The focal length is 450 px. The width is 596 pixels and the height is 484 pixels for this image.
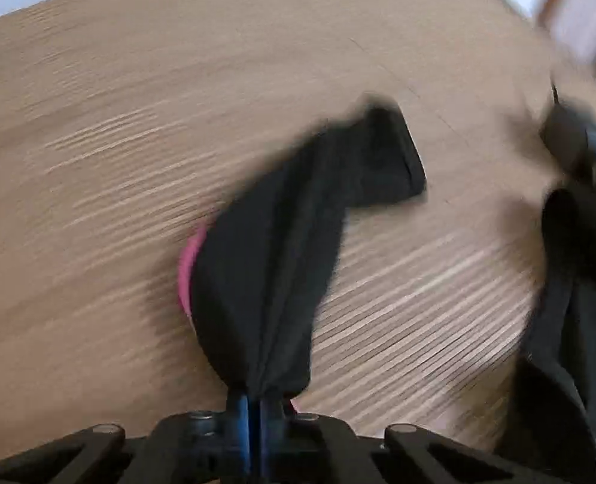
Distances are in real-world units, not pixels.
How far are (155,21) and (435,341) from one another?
341 millimetres

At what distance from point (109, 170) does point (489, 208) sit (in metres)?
0.244

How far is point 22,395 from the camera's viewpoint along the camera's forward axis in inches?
6.73

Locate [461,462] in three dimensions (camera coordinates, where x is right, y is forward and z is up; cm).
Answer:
(3.5, 8.0, -4.4)

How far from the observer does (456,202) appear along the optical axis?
281mm

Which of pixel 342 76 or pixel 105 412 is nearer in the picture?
pixel 105 412

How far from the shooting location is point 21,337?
187 mm

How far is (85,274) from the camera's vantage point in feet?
0.693

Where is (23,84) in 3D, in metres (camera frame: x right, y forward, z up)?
(-0.206, 0.285, 0.128)

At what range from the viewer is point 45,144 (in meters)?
0.255

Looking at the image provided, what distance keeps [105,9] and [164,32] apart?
0.081 metres

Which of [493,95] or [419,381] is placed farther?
[493,95]

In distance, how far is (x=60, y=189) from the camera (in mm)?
238

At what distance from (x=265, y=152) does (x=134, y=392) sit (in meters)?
0.162

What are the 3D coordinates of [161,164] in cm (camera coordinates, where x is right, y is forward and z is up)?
(-8.1, 25.9, 4.8)

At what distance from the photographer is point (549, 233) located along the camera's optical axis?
273 mm

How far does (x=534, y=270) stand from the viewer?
262 mm

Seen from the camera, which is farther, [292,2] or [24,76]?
[292,2]

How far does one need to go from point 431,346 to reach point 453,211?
0.322ft

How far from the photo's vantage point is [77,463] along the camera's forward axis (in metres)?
0.070

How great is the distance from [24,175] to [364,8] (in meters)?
0.364

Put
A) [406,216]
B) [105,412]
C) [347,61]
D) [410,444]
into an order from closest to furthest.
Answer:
1. [410,444]
2. [105,412]
3. [406,216]
4. [347,61]

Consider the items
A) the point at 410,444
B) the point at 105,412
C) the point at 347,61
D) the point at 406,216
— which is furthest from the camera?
the point at 347,61
